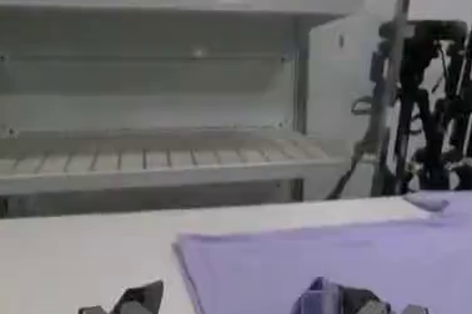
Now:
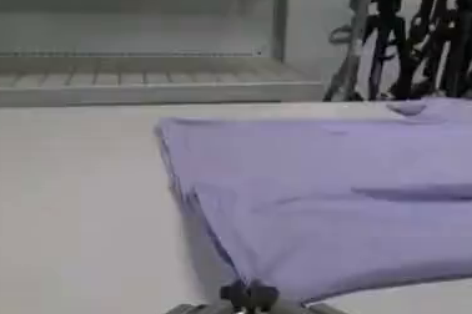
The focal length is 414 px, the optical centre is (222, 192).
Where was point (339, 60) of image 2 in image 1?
[361, 129]
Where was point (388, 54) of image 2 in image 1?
[414, 128]
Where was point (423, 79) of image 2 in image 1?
[451, 148]
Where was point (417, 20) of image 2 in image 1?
[442, 94]
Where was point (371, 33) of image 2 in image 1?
[394, 105]
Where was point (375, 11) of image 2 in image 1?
[398, 85]
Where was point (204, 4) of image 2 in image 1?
[225, 80]
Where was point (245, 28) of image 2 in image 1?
[266, 101]
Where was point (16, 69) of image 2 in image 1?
[41, 150]
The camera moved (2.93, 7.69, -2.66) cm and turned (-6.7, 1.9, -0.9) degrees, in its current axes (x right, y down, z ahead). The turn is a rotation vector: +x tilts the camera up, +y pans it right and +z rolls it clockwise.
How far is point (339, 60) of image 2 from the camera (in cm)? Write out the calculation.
In image 1: (361, 129)
Lens distortion: small
With the camera's turn undone = (361, 129) rotated by (6.7, -1.9, 0.9) degrees = (350, 81)
Disparity in y = 81 − 60 = 21 px
Pixels from centre = 81 − 192 = -111 px
Depth = (focal length × move down − pixels from centre × move ahead) ÷ disparity = (414 × 7.69 − (-111) × (-2.66)) ÷ 21 = (3183.66 − 295.26) ÷ 21 = 2888.4 ÷ 21 = 137.5 cm
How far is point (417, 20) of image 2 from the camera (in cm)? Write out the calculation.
In image 1: (442, 94)
Lens distortion: small
With the camera's turn undone = (442, 94) rotated by (6.7, -1.9, 0.9) degrees = (434, 47)
Disparity in y = 47 − 20 = 27 px
Pixels from centre = 47 − 192 = -145 px
Depth = (focal length × move down − pixels from centre × move ahead) ÷ disparity = (414 × 7.69 − (-145) × (-2.66)) ÷ 27 = (3183.66 − 385.7) ÷ 27 = 2797.96 ÷ 27 = 103.6 cm
